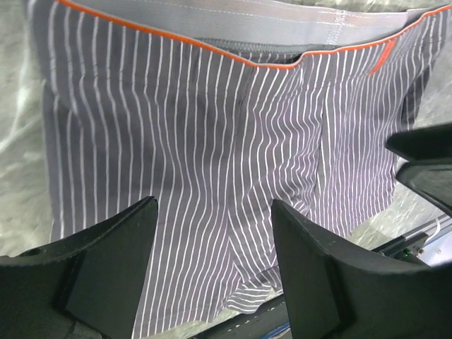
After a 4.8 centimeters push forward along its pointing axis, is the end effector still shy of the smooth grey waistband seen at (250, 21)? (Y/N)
Y
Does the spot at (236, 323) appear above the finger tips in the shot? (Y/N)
N.
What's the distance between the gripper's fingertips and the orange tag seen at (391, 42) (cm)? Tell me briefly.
About 19.9 centimeters straight-line.
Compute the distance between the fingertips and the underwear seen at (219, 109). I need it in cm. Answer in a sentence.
The fingertips are 5.9 centimeters from the underwear seen at (219, 109).
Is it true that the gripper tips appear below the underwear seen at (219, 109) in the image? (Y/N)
Y.
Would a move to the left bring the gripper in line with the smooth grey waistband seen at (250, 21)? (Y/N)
N
